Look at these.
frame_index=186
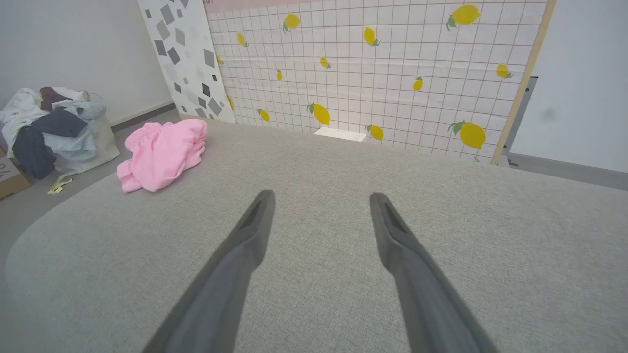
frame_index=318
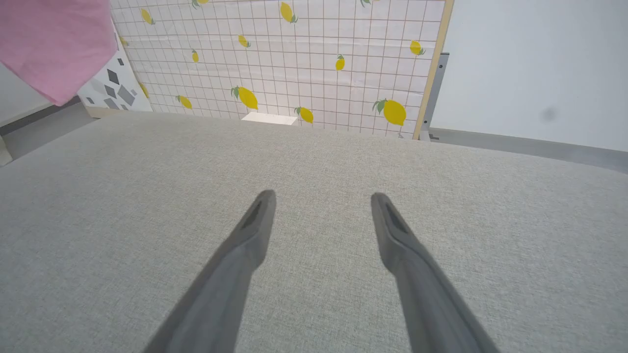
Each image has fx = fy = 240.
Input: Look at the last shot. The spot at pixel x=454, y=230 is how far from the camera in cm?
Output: 24.1 cm
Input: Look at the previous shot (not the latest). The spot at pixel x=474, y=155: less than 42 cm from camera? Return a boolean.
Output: false
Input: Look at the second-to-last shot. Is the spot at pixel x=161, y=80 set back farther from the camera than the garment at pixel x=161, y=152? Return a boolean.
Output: true
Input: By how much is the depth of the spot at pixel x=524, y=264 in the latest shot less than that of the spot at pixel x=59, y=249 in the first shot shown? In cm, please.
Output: 11.3 cm
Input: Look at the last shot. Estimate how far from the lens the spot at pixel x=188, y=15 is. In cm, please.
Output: 85.6 cm
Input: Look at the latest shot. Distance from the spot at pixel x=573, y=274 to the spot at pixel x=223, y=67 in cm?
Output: 107.8 cm
